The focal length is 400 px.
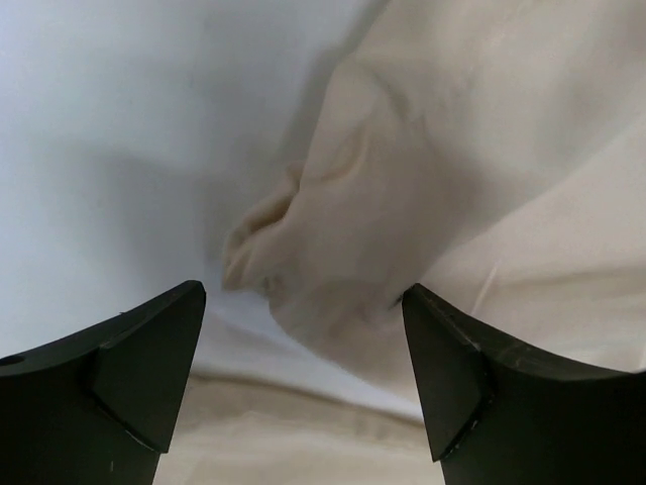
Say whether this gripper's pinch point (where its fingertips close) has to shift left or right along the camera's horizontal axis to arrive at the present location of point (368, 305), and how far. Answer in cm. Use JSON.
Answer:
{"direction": "right", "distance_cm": 2.6}

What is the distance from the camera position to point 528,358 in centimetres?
7.7

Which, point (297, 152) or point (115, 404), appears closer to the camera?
point (115, 404)

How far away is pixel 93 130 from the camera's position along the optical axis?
12.4 cm

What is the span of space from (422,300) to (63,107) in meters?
0.13

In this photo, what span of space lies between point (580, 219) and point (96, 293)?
0.19m

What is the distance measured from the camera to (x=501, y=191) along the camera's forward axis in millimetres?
121

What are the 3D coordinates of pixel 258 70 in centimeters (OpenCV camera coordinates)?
(-1.6, -4.9, 11.0)

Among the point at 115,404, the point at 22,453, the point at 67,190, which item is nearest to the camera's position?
the point at 22,453

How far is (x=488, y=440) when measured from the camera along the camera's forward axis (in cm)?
7.5

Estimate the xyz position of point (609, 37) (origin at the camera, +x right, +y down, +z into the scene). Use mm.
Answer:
(74, -52, 98)

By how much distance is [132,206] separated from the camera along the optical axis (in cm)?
14.1

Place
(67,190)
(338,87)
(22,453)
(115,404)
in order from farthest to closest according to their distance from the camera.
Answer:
(67,190), (338,87), (115,404), (22,453)

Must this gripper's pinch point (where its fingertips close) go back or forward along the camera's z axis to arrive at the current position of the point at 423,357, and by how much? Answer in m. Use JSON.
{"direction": "back", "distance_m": 0.027}

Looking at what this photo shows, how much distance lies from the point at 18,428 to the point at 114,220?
0.10 m

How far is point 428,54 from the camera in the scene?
0.338ft

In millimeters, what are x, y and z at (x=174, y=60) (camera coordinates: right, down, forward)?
(-39, -52, 110)

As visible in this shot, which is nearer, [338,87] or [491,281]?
[338,87]

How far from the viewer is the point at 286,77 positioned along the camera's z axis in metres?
0.11

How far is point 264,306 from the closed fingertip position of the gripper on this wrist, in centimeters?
2.3

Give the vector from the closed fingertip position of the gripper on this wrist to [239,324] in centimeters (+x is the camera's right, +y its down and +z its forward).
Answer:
(-2.8, 1.8, 2.4)

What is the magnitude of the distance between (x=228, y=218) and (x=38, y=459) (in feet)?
0.29

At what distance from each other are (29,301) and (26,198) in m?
0.06

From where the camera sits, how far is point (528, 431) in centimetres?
6.1

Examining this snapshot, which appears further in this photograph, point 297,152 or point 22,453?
point 297,152

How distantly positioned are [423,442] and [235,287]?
0.14m

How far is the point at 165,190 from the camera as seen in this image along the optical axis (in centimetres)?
13.6
